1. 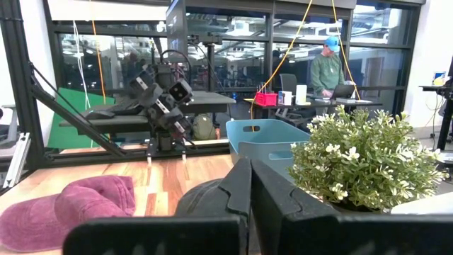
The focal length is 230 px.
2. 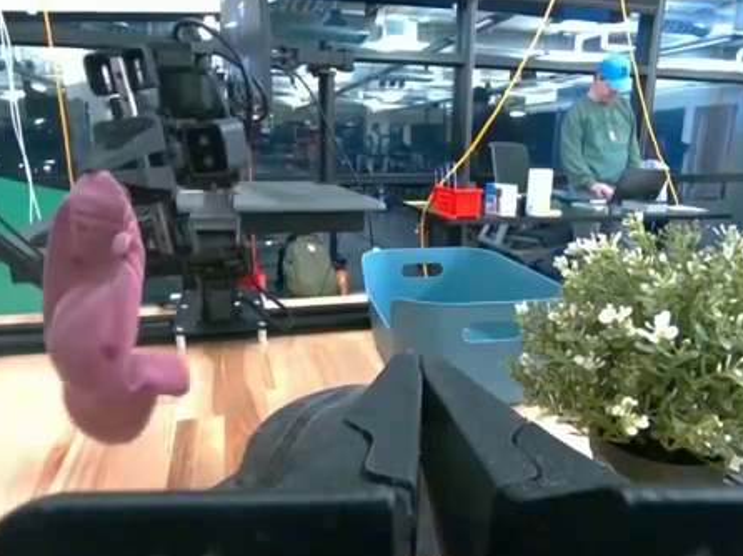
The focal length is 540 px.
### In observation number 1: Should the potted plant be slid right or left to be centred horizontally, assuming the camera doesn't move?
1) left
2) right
1

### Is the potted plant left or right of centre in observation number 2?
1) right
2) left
1

